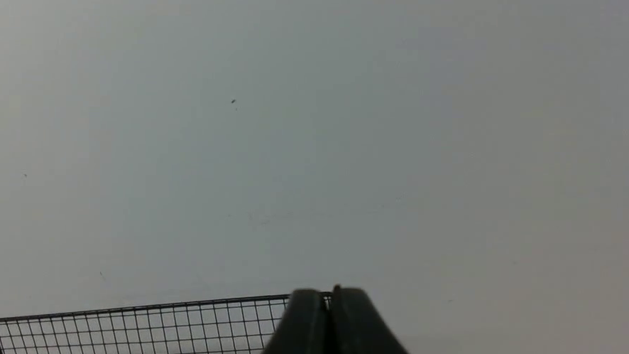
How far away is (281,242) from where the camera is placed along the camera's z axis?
0.616 m

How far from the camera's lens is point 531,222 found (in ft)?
1.884

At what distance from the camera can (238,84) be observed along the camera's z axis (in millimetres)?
574

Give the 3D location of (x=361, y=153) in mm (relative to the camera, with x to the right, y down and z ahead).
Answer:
(42, -21, 578)

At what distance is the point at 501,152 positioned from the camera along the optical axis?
559 mm

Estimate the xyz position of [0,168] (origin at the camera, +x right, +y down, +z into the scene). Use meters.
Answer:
(-0.312, -0.008, 0.631)

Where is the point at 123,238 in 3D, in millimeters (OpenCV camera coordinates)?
(-190, 61, 638)

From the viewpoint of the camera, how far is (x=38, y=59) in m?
0.589

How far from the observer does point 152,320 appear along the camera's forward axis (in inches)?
25.87

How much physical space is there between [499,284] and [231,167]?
26.8 cm

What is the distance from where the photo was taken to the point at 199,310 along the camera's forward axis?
0.649 meters

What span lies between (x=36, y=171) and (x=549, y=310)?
1.653 feet

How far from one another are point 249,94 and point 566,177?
11.16 inches

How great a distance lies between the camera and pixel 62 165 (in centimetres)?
62.1

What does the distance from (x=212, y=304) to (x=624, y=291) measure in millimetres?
379

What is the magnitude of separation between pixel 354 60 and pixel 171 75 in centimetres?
16.6

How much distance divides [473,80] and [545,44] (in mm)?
62

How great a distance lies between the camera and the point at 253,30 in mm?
556
